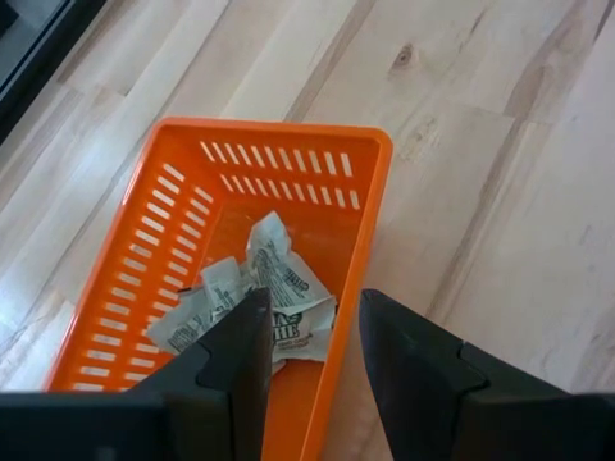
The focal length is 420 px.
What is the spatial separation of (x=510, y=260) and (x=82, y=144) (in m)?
0.280

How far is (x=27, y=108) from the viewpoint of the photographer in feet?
1.065

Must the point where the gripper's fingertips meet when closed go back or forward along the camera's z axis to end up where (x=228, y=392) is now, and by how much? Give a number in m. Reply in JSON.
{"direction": "back", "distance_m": 0.053}

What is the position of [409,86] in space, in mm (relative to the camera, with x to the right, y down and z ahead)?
(54, -77, 227)

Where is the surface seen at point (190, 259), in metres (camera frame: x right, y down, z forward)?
(-0.062, 0.015, 0.214)

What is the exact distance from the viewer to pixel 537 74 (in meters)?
0.209

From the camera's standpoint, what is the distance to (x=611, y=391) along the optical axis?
0.159m

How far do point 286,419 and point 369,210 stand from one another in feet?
0.328

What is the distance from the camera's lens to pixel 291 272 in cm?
18.6

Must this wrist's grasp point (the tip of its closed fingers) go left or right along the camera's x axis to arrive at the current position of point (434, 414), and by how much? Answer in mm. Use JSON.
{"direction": "right", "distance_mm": 18}

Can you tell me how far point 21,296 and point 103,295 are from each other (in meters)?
0.123

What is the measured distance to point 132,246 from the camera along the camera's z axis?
184mm

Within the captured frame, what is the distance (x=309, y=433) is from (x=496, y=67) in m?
0.195

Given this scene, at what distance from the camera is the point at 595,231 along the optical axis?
6.93 inches

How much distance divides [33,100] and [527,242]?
1.203 ft

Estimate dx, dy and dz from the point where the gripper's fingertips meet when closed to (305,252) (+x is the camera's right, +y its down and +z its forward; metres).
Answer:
(-0.004, -0.009, 0.096)

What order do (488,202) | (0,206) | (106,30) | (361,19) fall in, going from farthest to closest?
1. (106,30)
2. (0,206)
3. (361,19)
4. (488,202)

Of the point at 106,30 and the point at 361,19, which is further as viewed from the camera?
the point at 106,30

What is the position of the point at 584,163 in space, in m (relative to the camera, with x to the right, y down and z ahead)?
(0.120, -0.029, 0.187)

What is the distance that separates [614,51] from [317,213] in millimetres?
157

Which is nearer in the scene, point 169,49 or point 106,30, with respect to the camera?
point 169,49

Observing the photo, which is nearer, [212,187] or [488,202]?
[488,202]

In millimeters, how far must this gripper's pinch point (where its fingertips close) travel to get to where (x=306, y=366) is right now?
85

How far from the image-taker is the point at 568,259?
0.175 metres

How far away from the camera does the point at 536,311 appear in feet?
0.561

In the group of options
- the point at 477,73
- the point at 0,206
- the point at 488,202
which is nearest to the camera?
the point at 488,202

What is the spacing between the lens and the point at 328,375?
0.441 feet
